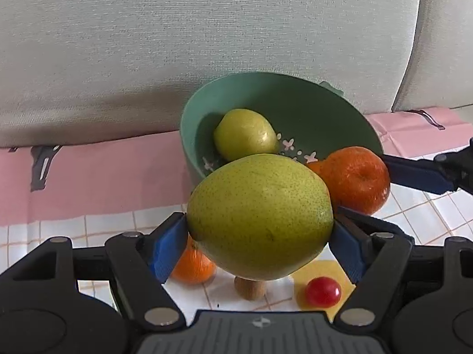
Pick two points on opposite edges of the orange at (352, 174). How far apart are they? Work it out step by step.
Real span ≈ 4.0 cm
Edge pixels: (337, 150), (375, 211)
Span in the image = √((375 - 337)² + (211 - 150)²) = 72 px
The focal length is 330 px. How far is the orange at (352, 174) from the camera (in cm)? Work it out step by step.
Distance = focal length × real span / span in the image = 330 × 4.0 / 72 = 18.3 cm
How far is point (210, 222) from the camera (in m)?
0.123
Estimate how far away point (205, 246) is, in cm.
12.7
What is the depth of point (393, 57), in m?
0.479
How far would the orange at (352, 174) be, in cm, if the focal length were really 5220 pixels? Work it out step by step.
Distance = focal length × real span / span in the image = 5220 × 4.0 / 72 = 290.0 cm
